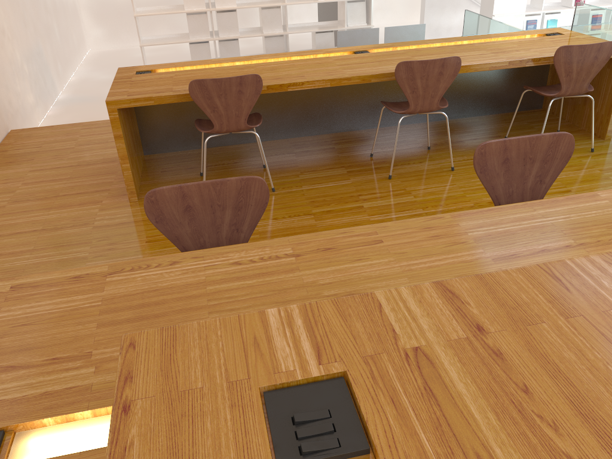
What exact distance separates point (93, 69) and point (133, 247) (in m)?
7.02

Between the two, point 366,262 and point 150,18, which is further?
point 150,18

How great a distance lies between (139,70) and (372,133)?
1661 mm

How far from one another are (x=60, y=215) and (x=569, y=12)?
9.69 meters

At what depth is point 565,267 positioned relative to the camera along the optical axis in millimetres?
695

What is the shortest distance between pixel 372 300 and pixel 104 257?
2.22m

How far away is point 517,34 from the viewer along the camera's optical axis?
3.78 meters

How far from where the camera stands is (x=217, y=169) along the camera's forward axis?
11.3 ft

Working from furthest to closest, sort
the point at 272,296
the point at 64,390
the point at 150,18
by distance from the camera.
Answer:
the point at 150,18
the point at 272,296
the point at 64,390

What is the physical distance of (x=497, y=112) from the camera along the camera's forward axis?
4143 millimetres

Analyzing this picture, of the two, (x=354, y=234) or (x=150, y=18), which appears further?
(x=150, y=18)

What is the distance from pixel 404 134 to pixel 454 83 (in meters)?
0.56

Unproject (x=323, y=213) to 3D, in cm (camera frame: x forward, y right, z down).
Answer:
(289, 10, -9)

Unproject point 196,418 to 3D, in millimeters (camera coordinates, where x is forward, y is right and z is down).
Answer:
(509, -105, 181)

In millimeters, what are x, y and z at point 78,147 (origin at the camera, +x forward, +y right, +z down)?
(4791, -2056, -743)

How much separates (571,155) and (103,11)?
975 cm

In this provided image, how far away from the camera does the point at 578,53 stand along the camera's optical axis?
3.07 metres

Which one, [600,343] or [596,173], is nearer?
[600,343]

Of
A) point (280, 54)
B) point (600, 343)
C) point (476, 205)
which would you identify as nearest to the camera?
point (600, 343)

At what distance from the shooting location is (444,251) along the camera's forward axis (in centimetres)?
142

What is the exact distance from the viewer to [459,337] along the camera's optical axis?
1.93ft

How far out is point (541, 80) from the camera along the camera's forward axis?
13.4ft

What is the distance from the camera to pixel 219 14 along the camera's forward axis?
6325mm
